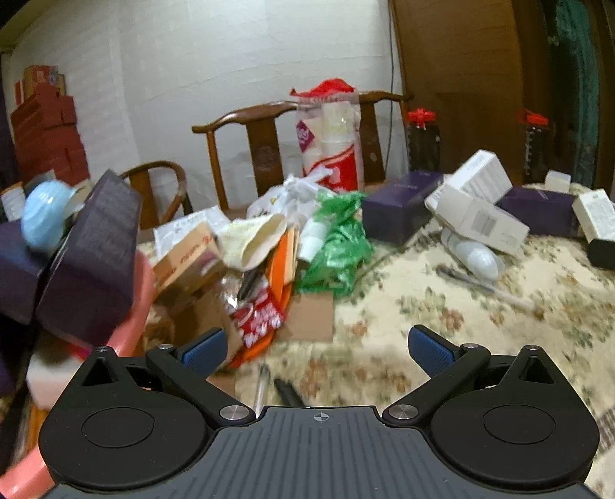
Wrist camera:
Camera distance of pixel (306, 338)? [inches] Estimated at 10.3 in.
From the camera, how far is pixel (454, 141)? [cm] Roughly 108.4 cm.
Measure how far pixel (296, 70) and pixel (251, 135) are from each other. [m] That's roughly 0.511 m.
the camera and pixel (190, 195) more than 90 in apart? No.
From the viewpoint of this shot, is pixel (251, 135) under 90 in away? Yes.
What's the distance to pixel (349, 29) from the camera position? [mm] Somewhere near 1109 mm.
